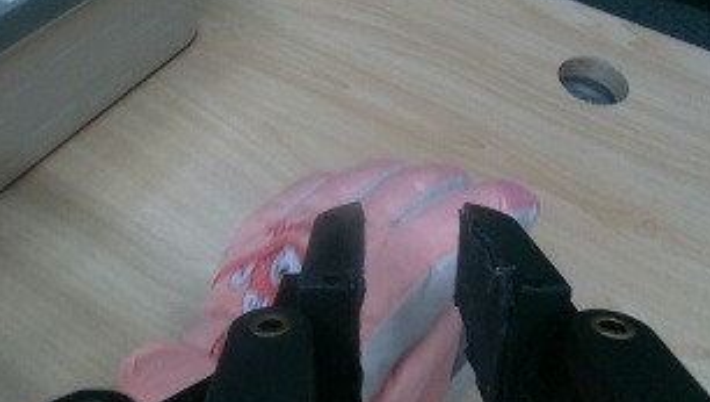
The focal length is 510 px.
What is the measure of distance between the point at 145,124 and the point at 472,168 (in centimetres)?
20.2

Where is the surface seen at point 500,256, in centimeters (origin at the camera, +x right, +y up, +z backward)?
(2.4, -0.9, -8.2)

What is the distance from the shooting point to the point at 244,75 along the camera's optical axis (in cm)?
34.4

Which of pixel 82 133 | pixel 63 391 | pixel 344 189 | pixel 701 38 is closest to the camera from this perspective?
pixel 344 189

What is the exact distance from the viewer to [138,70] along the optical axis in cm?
32.3

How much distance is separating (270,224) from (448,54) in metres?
0.23

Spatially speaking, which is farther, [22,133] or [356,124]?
[356,124]

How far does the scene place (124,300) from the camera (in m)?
0.25

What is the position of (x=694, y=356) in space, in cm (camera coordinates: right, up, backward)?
(16.8, -7.7, -24.2)

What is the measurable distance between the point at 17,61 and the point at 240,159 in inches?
4.62

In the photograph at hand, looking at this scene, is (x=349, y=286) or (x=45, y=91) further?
(x=45, y=91)

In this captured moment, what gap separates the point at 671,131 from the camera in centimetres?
33.2

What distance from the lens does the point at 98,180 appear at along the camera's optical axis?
288mm

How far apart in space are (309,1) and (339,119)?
12.7cm

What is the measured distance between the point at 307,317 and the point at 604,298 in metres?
0.23

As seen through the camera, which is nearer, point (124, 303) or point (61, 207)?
point (124, 303)

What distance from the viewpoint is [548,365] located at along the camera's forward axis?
7.6 cm

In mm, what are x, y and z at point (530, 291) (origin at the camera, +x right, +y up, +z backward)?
(26, -13, -73)

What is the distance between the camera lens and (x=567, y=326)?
0.232 feet

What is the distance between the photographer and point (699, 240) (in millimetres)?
282

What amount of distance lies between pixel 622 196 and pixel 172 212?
10.27 inches

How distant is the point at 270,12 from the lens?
15.15 inches

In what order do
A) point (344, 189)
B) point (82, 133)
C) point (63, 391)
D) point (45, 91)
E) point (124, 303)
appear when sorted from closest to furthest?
point (344, 189)
point (63, 391)
point (124, 303)
point (45, 91)
point (82, 133)
